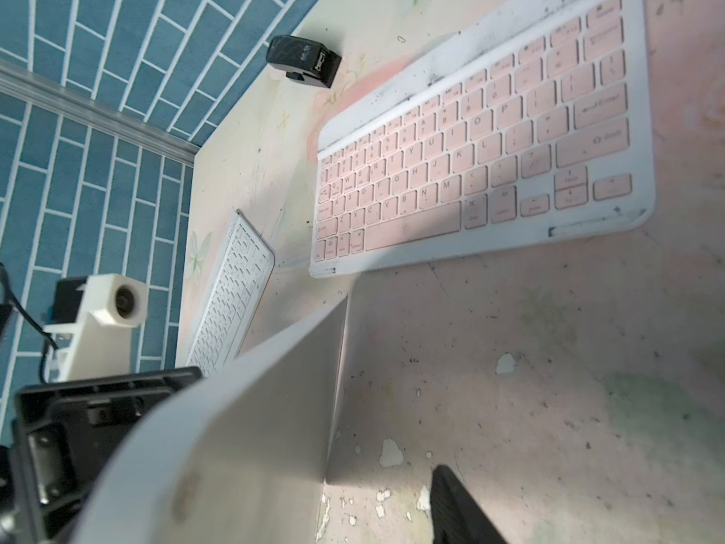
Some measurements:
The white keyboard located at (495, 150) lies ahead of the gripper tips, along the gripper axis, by 15.6cm.
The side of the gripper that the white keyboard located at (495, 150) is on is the right.
